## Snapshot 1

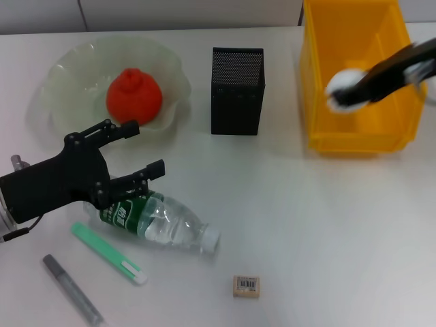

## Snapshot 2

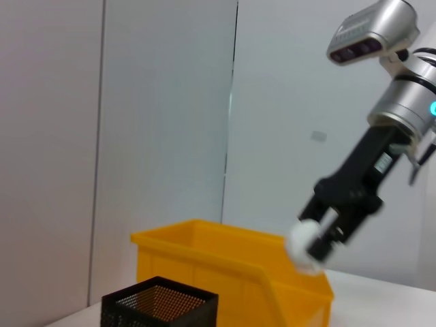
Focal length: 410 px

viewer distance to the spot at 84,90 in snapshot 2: 21.0 inches
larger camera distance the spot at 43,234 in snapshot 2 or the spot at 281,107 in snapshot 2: The spot at 281,107 in snapshot 2
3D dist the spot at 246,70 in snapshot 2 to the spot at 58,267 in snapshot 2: 22.9 inches
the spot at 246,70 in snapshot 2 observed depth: 36.1 inches
